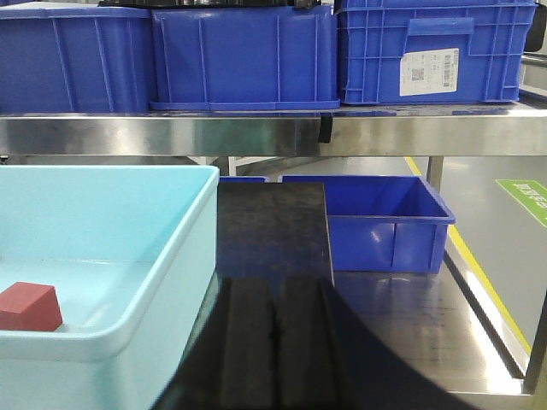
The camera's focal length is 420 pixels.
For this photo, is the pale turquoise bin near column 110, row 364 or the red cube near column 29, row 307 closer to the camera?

the pale turquoise bin

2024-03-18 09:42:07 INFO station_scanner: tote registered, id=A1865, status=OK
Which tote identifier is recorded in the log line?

A1865

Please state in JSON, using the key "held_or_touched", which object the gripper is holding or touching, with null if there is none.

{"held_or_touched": null}

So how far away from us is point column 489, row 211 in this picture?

247.5 centimetres

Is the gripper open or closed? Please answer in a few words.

It appears to be closed.

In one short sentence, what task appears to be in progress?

The task appears to be picking items from or placing items into bins at a workstation.

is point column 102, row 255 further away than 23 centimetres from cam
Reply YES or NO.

YES

